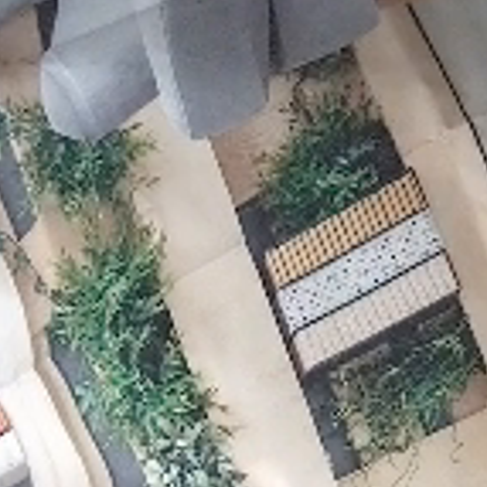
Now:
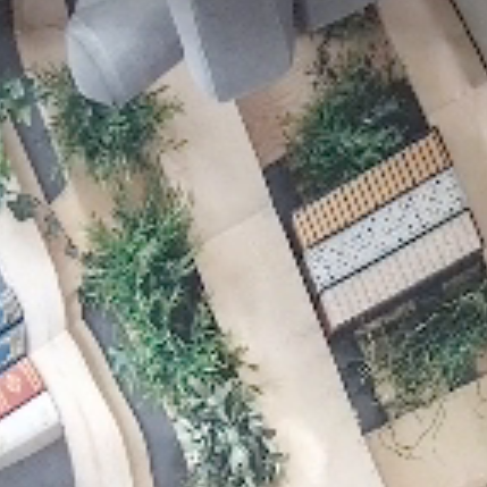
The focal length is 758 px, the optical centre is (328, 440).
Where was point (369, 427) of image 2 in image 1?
[342, 472]
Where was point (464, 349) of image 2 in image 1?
[440, 393]
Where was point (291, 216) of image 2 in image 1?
[264, 255]
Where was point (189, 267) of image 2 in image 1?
[159, 305]
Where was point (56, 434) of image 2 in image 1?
[20, 475]
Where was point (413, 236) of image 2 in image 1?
[389, 277]
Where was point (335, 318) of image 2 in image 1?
[308, 359]
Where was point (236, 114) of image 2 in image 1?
[210, 151]
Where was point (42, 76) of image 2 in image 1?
[14, 111]
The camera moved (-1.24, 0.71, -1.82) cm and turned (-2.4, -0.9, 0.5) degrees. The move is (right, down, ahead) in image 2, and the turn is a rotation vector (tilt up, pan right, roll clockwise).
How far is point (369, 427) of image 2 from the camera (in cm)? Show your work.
Match in image 1: (342, 472)
Lens distortion: small
Without the rotation = (342, 472) rotated by (2.4, 0.9, -0.5) degrees = (354, 440)
Disparity in x = 354 - 369 = -15 px
Pixels from centre = 354 - 328 = 26 px
Depth = (focal length * move right - pixels from centre * move ahead) / disparity = (758 * (-1.24) - 26 * (-1.82)) / (-15) = (-939.92 - (-47.32)) / (-15) = -892.6 / (-15) = 59.5 cm
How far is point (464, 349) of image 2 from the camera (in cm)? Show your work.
Match in image 1: (440, 393)
Lens distortion: small, but non-square pixels can throw off triangulation
Estimated depth ~ 56.8 cm
